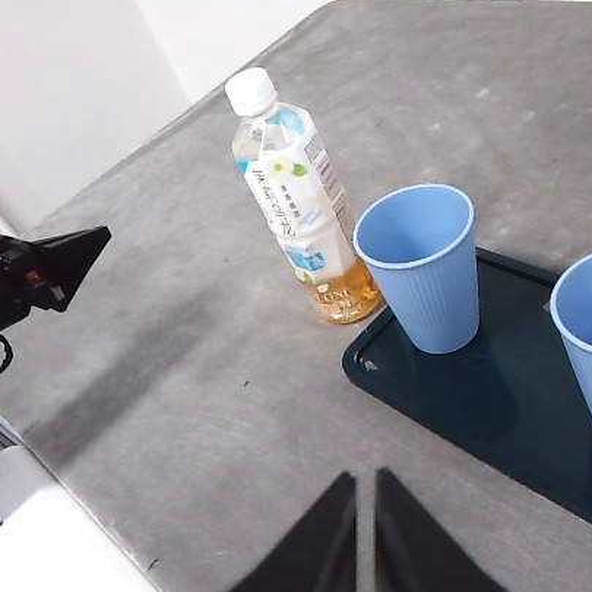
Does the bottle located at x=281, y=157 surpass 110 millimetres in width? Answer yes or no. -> no
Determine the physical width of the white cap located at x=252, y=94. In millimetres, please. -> Probably around 28 millimetres.
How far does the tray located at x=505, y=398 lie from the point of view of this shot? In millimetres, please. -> Roughly 454 millimetres from the viewpoint.
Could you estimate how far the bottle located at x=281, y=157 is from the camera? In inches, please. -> 17.3 inches from the camera.
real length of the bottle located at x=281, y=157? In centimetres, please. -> That's around 21.0 centimetres.
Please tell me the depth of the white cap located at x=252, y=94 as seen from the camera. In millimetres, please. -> Estimated at 425 millimetres.
